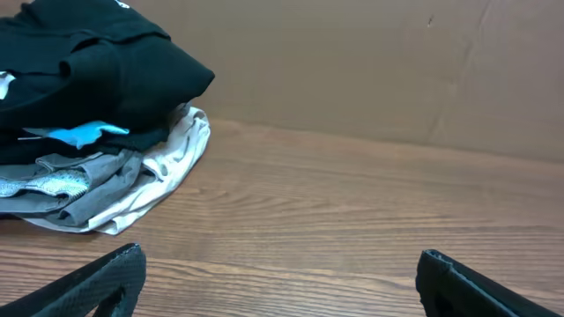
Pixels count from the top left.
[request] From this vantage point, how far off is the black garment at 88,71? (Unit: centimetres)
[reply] 26.4 centimetres
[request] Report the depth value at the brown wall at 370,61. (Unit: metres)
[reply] 0.561 metres
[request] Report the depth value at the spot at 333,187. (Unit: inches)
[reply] 17.8 inches
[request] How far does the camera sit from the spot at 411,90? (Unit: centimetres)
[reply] 59.7 centimetres
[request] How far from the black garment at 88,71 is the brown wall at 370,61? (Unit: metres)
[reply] 0.475 metres
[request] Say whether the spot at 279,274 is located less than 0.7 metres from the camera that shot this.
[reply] yes
